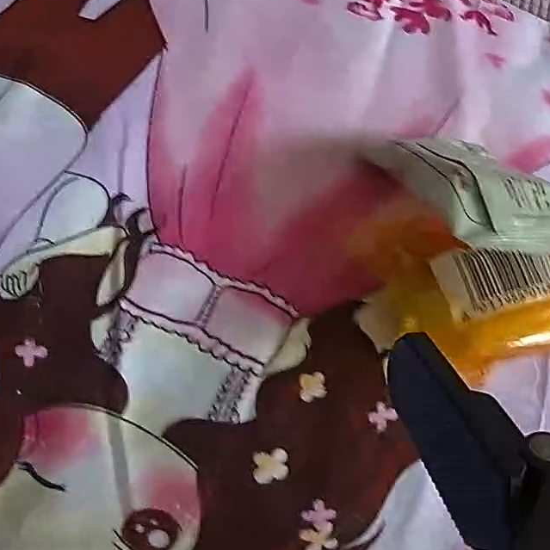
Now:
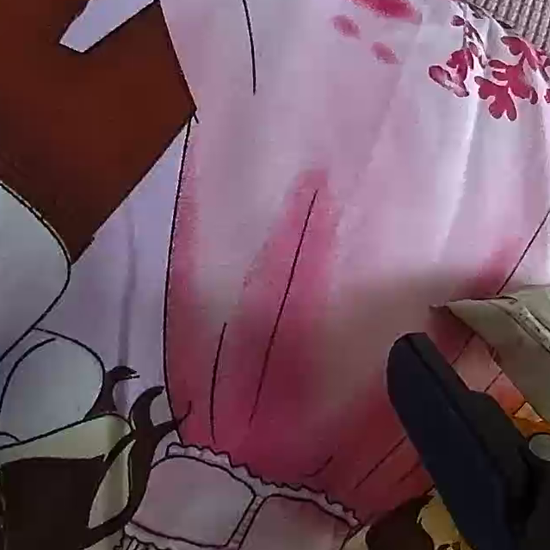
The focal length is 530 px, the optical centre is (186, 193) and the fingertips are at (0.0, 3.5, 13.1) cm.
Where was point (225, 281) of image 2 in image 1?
[184, 141]
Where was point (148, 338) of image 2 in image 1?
[136, 176]
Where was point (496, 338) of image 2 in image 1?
[388, 162]
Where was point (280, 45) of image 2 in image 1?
[225, 0]
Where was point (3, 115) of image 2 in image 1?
[42, 58]
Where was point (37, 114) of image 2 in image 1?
[65, 55]
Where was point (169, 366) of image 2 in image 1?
[150, 193]
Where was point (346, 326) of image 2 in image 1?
[279, 168]
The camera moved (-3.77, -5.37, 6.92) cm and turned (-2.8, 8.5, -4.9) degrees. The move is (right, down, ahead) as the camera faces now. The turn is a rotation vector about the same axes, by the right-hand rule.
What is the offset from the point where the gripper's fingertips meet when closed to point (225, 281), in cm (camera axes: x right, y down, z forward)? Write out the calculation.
Match in image 1: (184, 141)
Lens distortion: small
Without the rotation = (184, 141) rotated by (2.8, -8.5, 4.9) degrees = (110, 111)
Disparity in y = 111 - 281 = -170 px
Pixels from centre = 111 - 193 = -82 px
Depth = (focal length * move down - pixels from centre * move ahead) / disparity = (530 * (-5.37) - (-82) * 6.92) / (-170) = (-2846.1 - (-567.44)) / (-170) = -2278.66 / (-170) = 13.4 cm
Right of the camera = (x - centre x) * depth / focal length = (225 - 186) * 13.4 / 530 = 1.0 cm
Down from the camera = (y - centre y) * depth / focal length = (281 - 193) * 13.4 / 530 = 2.2 cm
From the fingertips = (right, down, depth) - fingertips = (1.0, 2.2, 13.4) - (0.0, 3.5, 13.1) = (1.0, -1.3, 0.3) cm
Would closing now pinch that exact spot? maybe
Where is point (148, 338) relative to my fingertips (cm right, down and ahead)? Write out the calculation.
Match in image 1: (136, 176)
Lens distortion: small
Without the rotation = (136, 176) rotated by (2.8, -8.5, 4.9) degrees = (58, 141)
Disparity in y = 141 - 338 = -197 px
Pixels from centre = 141 - 193 = -52 px
Depth = (focal length * move down - pixels from centre * move ahead) / disparity = (530 * (-5.37) - (-52) * 6.92) / (-197) = (-2846.1 - (-359.84)) / (-197) = -2486.26 / (-197) = 12.6 cm
Right of the camera: about -0.9 cm
Down from the camera: about 3.6 cm
From the fingertips = (right, down, depth) - fingertips = (-0.9, 3.6, 12.6) - (0.0, 3.5, 13.1) = (-0.9, 0.1, -0.5) cm
Would closing now pinch that exact spot? yes
